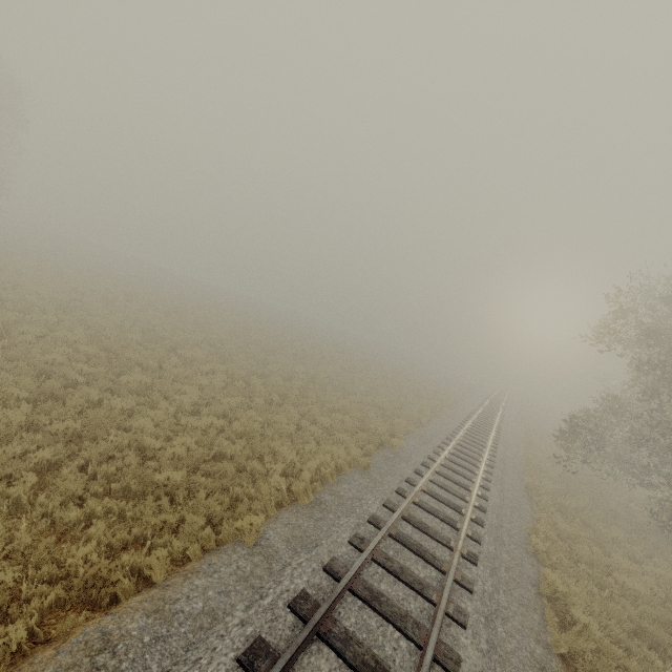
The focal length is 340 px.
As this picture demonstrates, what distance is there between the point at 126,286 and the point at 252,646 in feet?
104

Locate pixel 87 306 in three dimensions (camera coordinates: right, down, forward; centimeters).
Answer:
(-1385, -167, 1873)

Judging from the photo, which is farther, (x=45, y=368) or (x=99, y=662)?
(x=45, y=368)

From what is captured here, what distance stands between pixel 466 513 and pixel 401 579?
4444 millimetres

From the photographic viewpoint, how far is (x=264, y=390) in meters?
15.3

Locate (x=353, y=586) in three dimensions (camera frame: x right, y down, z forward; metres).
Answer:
(0.30, 4.40, 5.90)

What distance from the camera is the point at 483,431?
22609mm

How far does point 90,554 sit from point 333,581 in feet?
13.1

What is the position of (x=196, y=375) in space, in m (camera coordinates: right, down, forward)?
(-6.33, 1.79, 15.30)

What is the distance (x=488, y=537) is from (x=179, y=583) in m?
8.10

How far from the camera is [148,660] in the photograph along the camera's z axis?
400 centimetres

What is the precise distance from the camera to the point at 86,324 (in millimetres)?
15711

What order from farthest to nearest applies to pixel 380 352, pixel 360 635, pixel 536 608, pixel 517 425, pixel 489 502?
pixel 380 352
pixel 517 425
pixel 489 502
pixel 536 608
pixel 360 635

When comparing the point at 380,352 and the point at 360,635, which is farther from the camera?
the point at 380,352

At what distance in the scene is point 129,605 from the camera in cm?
468

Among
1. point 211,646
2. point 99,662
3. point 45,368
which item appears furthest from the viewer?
point 45,368

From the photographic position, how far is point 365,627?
5293 mm

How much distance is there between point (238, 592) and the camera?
17.3 ft

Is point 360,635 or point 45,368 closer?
point 360,635

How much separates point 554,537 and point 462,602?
24.2 feet

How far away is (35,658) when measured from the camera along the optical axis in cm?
388
